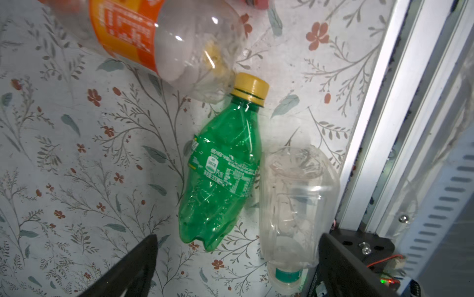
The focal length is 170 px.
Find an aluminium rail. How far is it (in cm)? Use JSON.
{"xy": [385, 128], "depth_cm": 15.7}
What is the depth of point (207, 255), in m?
0.24
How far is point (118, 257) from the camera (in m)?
0.27
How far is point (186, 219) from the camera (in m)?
0.16
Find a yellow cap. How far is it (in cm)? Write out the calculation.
Position in the image: (251, 87)
Endpoints: (235, 81), (266, 95)
Size in pixels = √((266 - 235)² + (95 - 81)²) = 34 px
Actual size ≈ 2.8 cm
Depth = focal length × actual size / size in pixels = 170 × 2.8 / 34 = 14.0 cm
